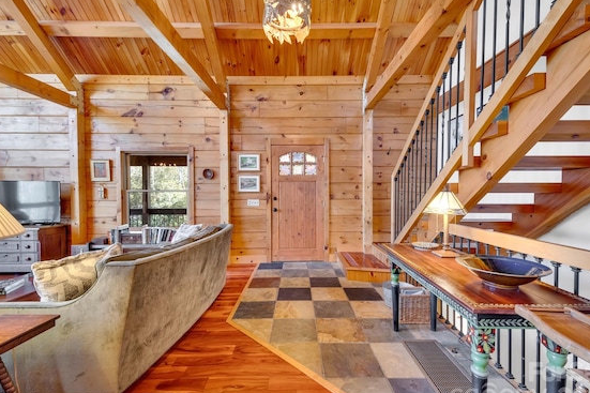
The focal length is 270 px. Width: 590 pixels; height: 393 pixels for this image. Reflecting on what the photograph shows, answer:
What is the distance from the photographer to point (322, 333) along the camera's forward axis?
2.28 metres

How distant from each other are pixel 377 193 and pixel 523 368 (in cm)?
309

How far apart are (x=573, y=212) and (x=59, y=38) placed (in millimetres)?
6514

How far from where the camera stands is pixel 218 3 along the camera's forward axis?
347cm

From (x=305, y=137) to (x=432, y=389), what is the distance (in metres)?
3.55

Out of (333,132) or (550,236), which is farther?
(333,132)

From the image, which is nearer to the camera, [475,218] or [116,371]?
[116,371]

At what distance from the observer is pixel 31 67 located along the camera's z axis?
4.30 m

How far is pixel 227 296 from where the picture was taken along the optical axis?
10.2ft

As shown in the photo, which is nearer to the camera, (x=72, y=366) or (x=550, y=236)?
(x=72, y=366)

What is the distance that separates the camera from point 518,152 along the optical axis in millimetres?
1653

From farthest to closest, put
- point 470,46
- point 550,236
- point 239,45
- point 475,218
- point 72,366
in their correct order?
point 239,45 > point 475,218 > point 550,236 > point 470,46 > point 72,366

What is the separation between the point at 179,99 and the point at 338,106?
2.62m

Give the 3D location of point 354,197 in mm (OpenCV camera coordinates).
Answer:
(1002, 17, 4494)

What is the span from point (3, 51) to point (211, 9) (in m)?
3.33

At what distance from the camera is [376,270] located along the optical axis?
138 inches

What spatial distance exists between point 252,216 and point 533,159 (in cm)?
361

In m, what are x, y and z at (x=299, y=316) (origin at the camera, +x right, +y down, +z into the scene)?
(0.04, 1.15, 2.58)

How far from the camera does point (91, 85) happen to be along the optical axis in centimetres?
440

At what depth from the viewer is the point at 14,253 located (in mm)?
3791

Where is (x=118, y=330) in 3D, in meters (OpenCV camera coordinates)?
(-0.98, 0.74, 1.50)

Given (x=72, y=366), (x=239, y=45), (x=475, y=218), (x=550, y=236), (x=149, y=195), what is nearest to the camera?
(x=72, y=366)

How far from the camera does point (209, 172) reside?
4479mm
